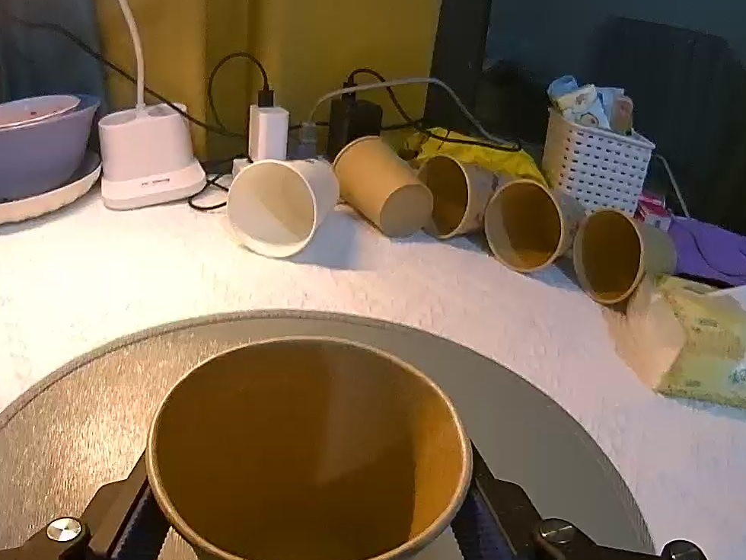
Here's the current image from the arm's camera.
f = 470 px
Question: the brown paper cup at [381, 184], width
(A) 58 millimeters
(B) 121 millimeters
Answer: A

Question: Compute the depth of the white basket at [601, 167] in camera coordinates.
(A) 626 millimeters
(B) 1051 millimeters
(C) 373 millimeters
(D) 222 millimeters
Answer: C

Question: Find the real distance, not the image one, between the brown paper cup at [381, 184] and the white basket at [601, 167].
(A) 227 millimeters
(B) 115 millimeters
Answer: A

